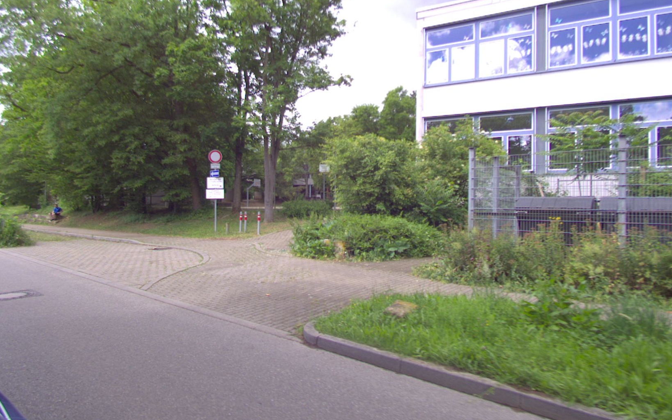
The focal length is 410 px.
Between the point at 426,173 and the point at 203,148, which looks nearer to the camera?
the point at 426,173

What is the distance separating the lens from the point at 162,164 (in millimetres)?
24202

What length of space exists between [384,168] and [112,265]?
762 centimetres

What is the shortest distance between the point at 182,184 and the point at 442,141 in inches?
599

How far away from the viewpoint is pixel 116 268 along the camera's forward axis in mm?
10078

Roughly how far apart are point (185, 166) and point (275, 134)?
19.5ft

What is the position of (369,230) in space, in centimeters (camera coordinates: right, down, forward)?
(84, 50, 1039)

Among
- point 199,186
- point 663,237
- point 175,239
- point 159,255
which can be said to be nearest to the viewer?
point 663,237

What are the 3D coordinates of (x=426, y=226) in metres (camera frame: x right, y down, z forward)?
(2.47, 0.45, 11.36)

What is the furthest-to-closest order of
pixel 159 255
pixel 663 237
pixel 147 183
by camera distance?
pixel 147 183 → pixel 159 255 → pixel 663 237

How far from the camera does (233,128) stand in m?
21.6

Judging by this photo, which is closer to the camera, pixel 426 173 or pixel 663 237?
pixel 663 237

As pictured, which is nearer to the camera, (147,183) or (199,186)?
(147,183)

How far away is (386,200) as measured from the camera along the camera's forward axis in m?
12.0

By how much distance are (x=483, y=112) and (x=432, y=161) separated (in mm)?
4571

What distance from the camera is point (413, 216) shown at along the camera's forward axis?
39.4 ft

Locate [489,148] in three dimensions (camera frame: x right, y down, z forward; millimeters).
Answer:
(5059, -1966, 13629)

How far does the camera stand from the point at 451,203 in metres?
12.0

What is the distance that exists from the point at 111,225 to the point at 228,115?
10.2 meters

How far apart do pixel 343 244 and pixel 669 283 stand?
6087mm

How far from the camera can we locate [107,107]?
809 inches

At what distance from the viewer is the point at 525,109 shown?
16082 millimetres

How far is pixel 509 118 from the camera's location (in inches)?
689
